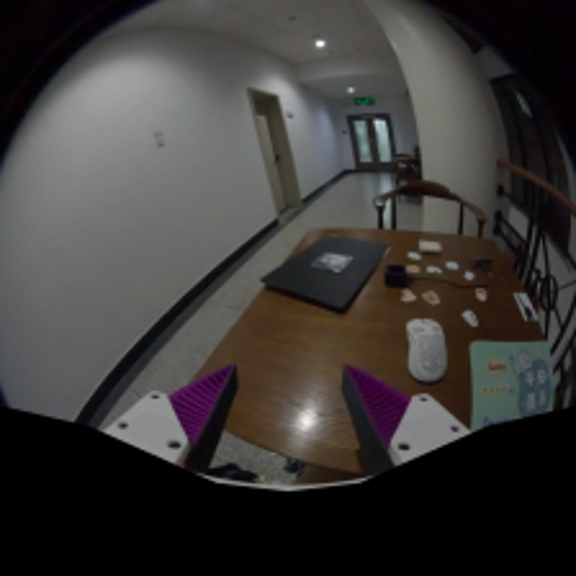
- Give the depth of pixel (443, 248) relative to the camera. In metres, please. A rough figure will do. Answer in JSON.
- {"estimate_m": 0.56}
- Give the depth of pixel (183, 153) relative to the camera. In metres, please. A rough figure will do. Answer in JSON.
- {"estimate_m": 1.59}
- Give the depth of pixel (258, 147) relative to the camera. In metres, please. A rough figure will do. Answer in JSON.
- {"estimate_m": 2.55}
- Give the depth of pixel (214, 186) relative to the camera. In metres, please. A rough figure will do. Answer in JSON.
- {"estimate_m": 2.05}
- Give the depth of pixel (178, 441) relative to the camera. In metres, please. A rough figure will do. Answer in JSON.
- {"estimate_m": 0.06}
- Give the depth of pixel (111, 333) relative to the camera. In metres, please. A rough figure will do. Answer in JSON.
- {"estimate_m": 1.29}
